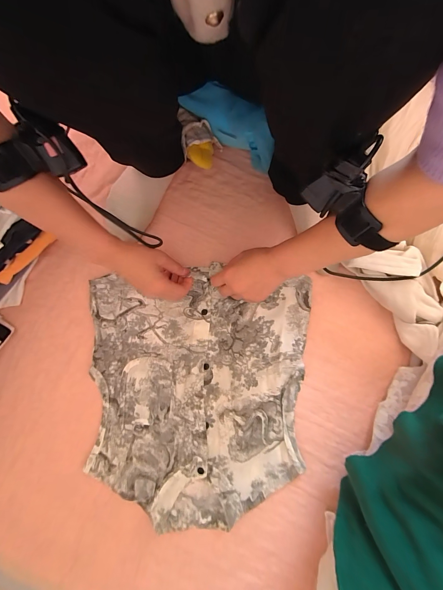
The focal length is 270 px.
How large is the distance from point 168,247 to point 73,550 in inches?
19.07

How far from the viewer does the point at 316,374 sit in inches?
17.99

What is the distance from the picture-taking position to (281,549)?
0.434 m

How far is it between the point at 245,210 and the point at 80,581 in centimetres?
63.5

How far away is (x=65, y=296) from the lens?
50.1 cm

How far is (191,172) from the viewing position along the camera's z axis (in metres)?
0.517

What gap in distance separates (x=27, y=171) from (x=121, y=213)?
20.7 centimetres

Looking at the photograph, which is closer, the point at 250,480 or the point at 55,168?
the point at 55,168

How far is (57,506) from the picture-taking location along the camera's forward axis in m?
0.457

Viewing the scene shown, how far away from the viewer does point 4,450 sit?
0.468m

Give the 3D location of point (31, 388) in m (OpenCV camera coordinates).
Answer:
(-0.308, 0.150, 0.482)

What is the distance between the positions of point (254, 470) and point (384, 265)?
37.8 cm

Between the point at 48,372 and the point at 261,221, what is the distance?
0.448 m

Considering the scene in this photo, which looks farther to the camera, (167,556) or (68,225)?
(167,556)

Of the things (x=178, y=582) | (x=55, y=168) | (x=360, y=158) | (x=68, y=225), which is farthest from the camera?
(x=178, y=582)

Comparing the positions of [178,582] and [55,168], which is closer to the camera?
[55,168]

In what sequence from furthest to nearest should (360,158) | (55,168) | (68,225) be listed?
(68,225), (55,168), (360,158)

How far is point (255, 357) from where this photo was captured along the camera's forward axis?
46.0 cm

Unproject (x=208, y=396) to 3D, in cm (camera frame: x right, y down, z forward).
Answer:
(-1.9, 16.4, 46.0)

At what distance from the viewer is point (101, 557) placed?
445 millimetres

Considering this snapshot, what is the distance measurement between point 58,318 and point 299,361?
0.416 metres

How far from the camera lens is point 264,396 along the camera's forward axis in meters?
0.454

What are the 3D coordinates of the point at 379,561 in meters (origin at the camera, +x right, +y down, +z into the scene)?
(0.170, 0.282, 0.295)
